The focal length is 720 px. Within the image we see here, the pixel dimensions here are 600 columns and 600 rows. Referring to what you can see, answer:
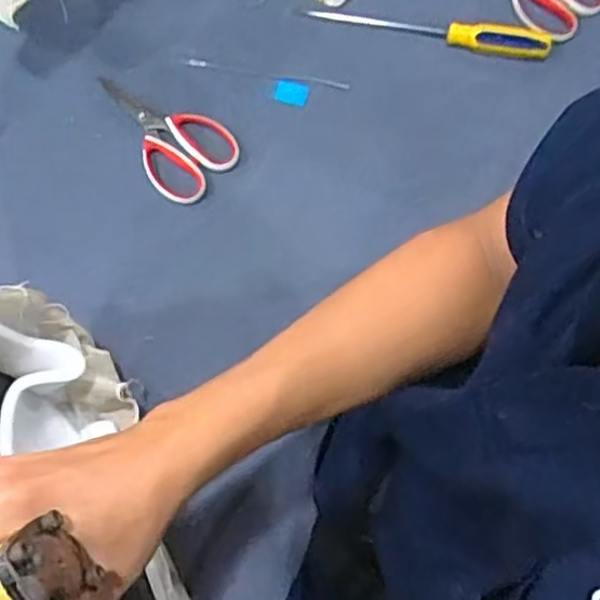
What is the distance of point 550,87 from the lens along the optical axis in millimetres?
839

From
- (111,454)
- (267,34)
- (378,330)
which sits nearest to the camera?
(111,454)

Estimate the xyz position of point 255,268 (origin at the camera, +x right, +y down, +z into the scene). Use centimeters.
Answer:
(-4.8, -3.4, 76.3)

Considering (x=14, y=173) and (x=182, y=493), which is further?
(x=14, y=173)

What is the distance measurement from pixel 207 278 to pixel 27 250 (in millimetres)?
197

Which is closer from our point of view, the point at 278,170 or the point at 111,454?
the point at 111,454

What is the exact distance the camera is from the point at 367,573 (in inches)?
18.18

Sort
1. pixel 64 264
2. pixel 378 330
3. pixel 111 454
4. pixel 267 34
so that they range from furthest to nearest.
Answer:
pixel 267 34 > pixel 64 264 > pixel 378 330 > pixel 111 454

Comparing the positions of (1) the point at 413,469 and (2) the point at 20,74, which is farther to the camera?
(2) the point at 20,74

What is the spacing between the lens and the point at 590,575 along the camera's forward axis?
207 millimetres

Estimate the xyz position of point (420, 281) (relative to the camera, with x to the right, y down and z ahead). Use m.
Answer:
(0.070, -0.011, 0.430)

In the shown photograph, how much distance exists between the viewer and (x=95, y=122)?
0.793 meters

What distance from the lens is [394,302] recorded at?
1.391 ft

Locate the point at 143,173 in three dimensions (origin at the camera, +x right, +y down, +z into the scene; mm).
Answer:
(-177, -142, 793)

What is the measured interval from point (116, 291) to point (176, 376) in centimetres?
11.6

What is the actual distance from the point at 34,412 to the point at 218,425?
11.29 inches

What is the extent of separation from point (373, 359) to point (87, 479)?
6.72 inches

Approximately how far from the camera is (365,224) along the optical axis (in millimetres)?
788

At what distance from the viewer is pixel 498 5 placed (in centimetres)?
84.8

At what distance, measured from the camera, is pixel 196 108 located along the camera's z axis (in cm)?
81.0

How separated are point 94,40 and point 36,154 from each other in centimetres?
16.3

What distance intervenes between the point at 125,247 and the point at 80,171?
4.06 inches

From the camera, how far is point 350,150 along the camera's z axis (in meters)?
0.805
